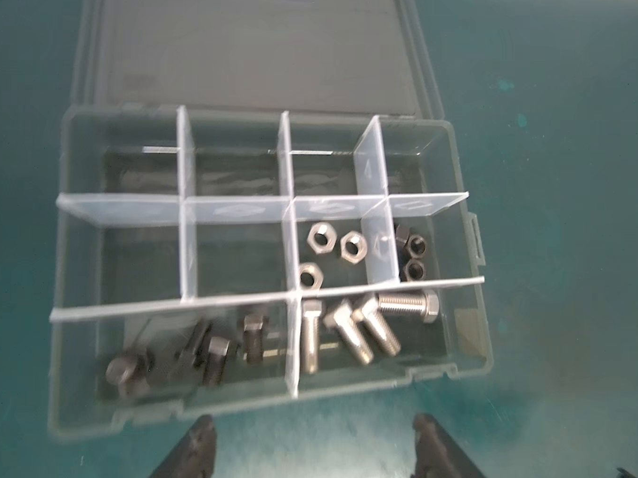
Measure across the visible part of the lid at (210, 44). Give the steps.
Physical size: about 33.2 cm
Edges: (79, 40), (425, 51)
Apparent size = sqrt((425 - 79)^2 + (51 - 40)^2) = 346 px
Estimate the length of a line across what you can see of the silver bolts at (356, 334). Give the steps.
Physical size: about 4.8 cm
Edges: (334, 309), (373, 354)
Apparent size = sqrt((373 - 334)^2 + (354 - 309)^2) = 60 px
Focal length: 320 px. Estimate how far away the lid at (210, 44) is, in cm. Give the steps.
Distance = focal length * physical size / apparent size = 320 * 33.2 / 346 = 30.7 cm
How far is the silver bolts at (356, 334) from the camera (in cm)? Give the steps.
Distance = focal length * physical size / apparent size = 320 * 4.8 / 60 = 25.6 cm
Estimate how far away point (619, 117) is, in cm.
38.4
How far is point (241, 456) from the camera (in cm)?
23.8
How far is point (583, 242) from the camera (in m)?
0.337
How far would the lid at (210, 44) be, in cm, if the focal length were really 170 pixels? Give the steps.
Distance = focal length * physical size / apparent size = 170 * 33.2 / 346 = 16.3 cm
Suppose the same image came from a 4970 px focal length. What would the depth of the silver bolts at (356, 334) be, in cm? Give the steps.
Distance = focal length * physical size / apparent size = 4970 * 4.8 / 60 = 397.6 cm
